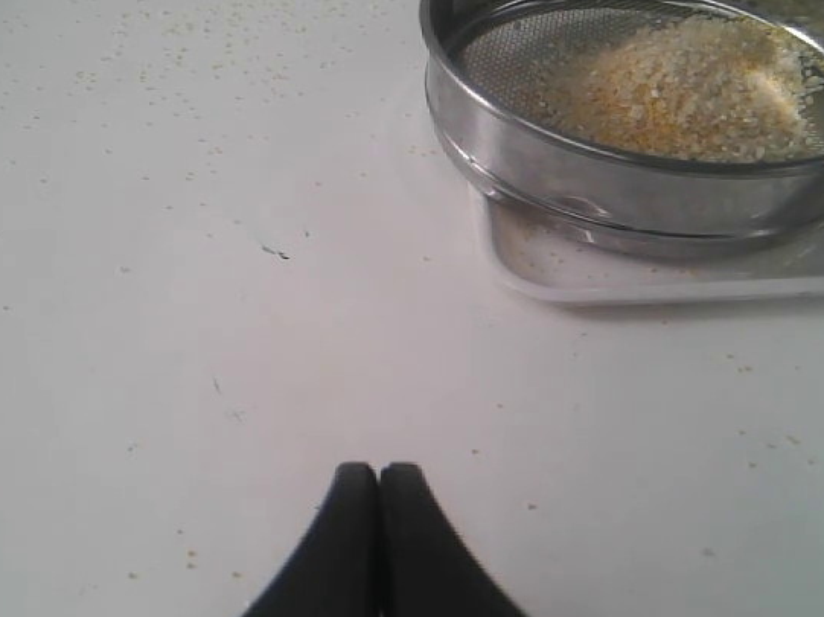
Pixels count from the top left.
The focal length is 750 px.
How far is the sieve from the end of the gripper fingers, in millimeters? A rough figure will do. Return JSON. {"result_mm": 322}
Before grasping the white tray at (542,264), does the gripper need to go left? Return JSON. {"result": false}
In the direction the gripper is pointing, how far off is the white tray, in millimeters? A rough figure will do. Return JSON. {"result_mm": 194}
